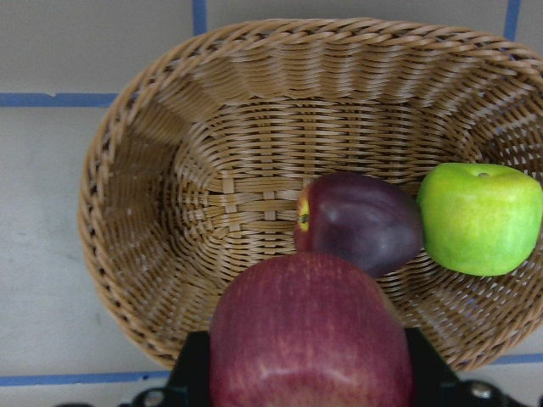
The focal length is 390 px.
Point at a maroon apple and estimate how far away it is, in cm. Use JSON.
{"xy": [304, 334], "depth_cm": 11.2}
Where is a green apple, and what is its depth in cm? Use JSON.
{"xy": [481, 209], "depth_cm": 25.3}
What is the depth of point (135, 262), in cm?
27.6
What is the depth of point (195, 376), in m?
0.122
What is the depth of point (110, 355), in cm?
34.3
